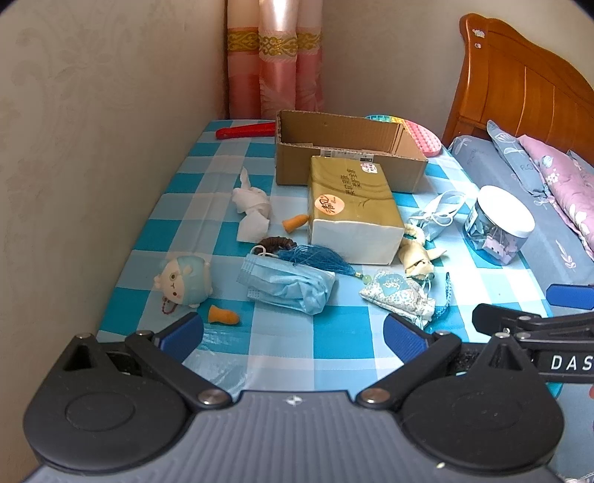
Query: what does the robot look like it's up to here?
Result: it seems to be picking up or tidying the clutter on the checkered tablecloth.
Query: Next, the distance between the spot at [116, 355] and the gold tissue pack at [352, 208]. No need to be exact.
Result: Approximately 24 centimeters.
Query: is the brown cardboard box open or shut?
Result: the cardboard box is open at the top.
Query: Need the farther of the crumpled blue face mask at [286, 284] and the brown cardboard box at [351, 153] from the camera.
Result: The brown cardboard box.
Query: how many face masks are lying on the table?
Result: there's one face mask.
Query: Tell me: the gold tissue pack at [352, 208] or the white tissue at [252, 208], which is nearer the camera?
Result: The gold tissue pack.
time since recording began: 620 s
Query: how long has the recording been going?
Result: 620 seconds
